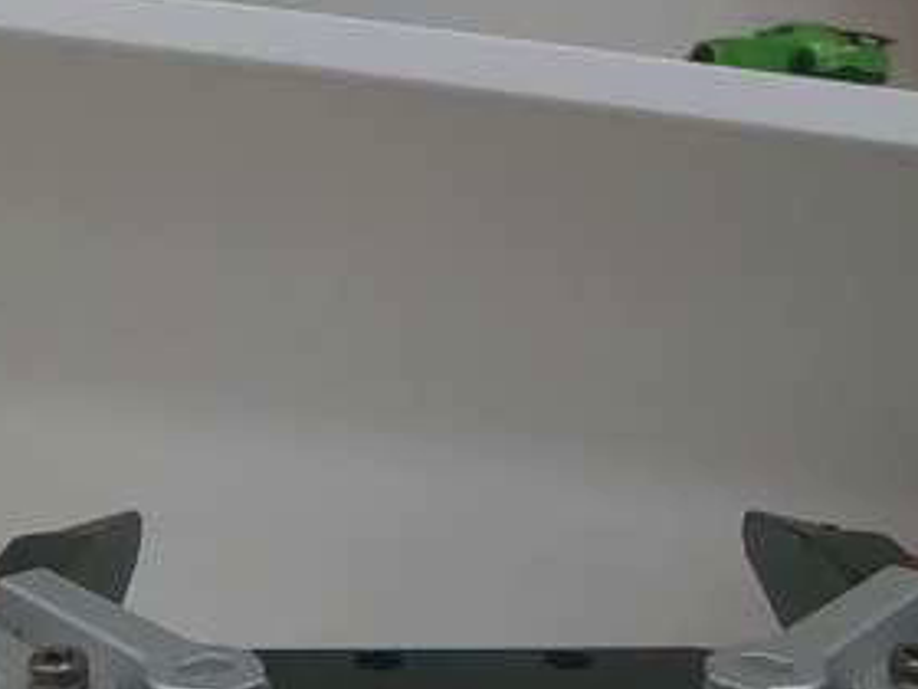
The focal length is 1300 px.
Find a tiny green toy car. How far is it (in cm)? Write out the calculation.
Location: (791, 47)
Endpoints: (711, 37), (890, 60)
Size in pixels = √((890 - 711)² + (60 - 37)²) = 180 px
Physical size ≈ 7.1 cm
Depth = focal length · physical size / size in pixels = 1300 · 7.1 / 180 = 51.3 cm
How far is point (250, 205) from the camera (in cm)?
69.0
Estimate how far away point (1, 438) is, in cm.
70.6
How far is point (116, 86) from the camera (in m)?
0.685
